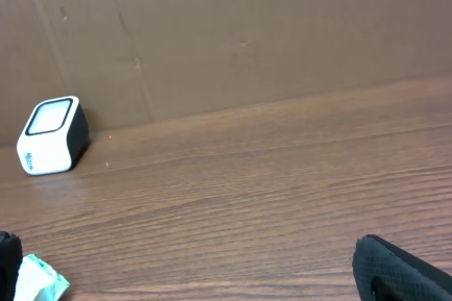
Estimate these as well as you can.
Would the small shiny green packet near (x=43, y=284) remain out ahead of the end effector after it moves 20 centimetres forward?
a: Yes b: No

b

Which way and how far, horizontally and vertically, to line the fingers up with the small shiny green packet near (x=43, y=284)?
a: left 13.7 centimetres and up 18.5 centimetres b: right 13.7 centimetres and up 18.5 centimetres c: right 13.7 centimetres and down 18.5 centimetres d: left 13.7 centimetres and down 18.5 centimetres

d

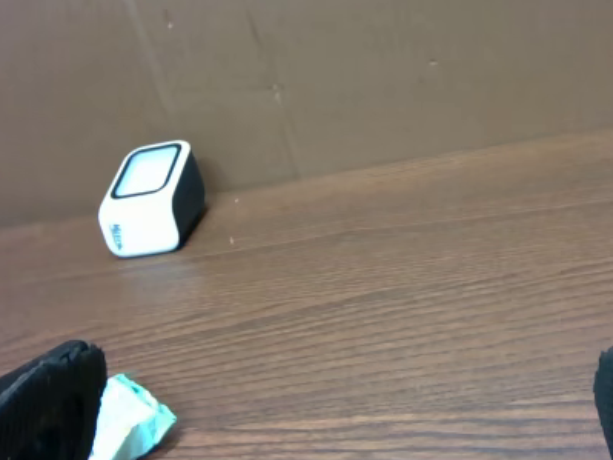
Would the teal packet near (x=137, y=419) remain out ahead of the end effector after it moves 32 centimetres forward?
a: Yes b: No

b

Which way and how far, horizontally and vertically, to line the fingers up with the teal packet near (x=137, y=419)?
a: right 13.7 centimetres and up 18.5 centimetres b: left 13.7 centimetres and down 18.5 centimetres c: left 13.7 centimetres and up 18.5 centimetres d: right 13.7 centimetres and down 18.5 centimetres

b

